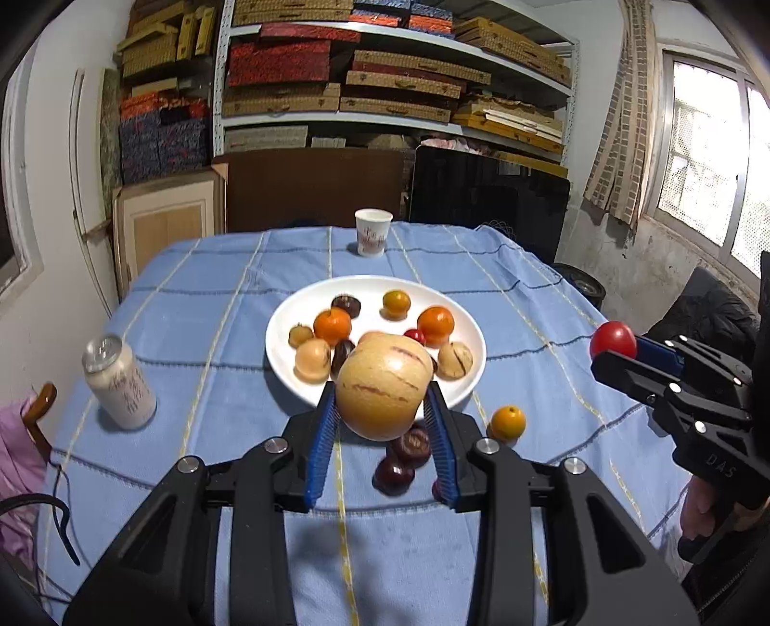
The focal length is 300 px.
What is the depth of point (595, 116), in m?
1.093
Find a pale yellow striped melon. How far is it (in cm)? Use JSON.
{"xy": [383, 385], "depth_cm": 9.5}
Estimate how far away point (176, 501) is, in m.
0.052
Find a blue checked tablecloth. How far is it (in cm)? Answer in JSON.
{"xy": [217, 313], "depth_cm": 39.2}
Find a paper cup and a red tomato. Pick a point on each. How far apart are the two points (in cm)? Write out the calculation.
Paper cup: pixel (372, 232), depth ~ 54.5 cm
Red tomato: pixel (612, 339), depth ~ 12.1 cm
Difference across the image ~ 22.1 cm
Depth difference = 54.5 - 12.1 = 42.4 cm
Distance = sqrt(difference across the image**2 + depth difference**2) = sqrt(22.1**2 + 42.4**2) = 47.8 cm
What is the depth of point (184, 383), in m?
0.285
